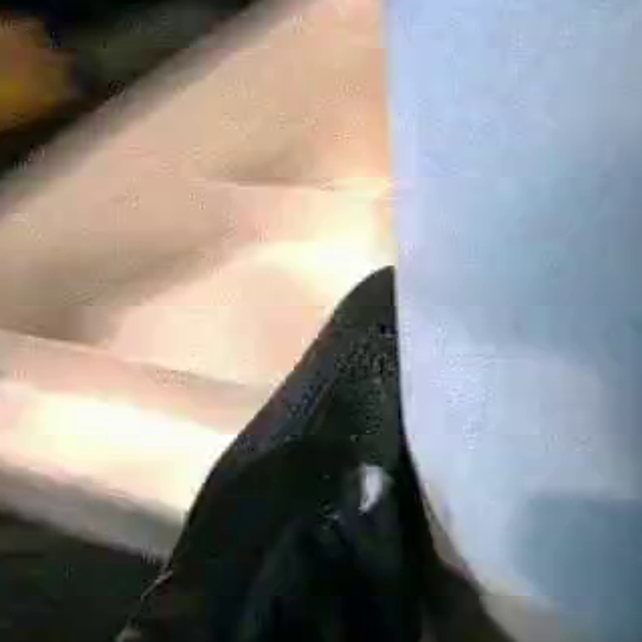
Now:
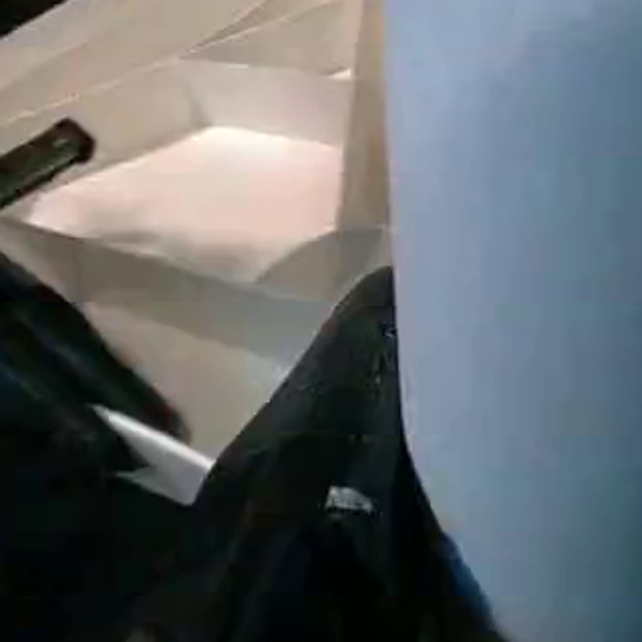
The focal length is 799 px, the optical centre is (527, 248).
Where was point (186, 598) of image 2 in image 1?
on the gripper
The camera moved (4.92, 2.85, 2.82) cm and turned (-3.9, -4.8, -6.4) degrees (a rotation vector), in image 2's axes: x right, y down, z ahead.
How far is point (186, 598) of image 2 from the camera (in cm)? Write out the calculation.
In image 1: it moves with the camera, so can't triangulate
Depth by eye ≈ 5.4 cm
